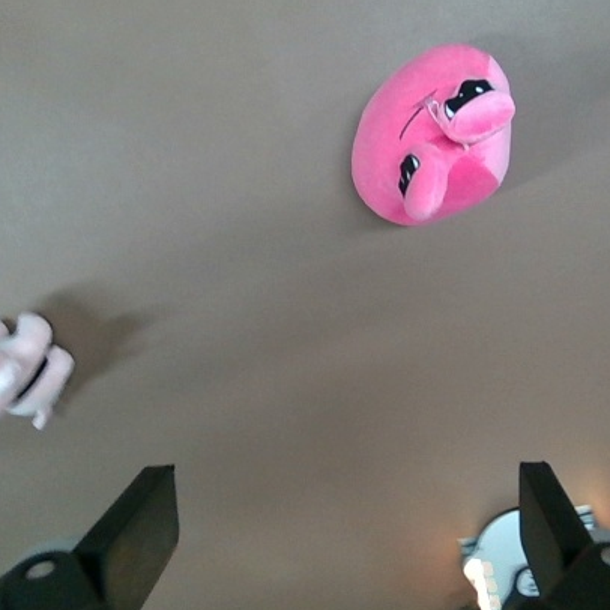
What's the z-distance of the pink toy at 431,144 from the camera? Roughly is fine. Reply in plain English.

Its depth is about 47 cm.

Planning a pinch grasp: is the pink toy at 431,144 narrower than the 30 cm finger gap?

yes

